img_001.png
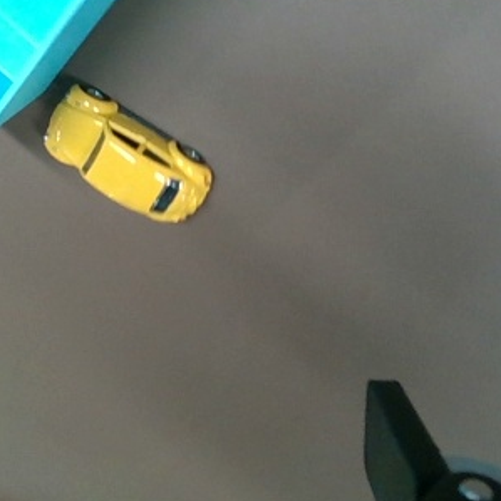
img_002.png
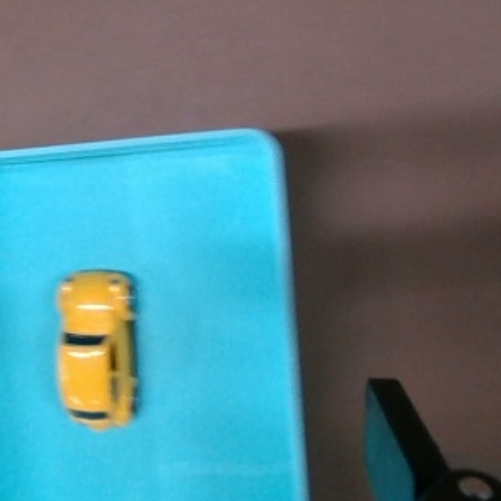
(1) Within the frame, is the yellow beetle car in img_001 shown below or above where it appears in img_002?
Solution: above
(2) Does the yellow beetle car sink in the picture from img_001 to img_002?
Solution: yes
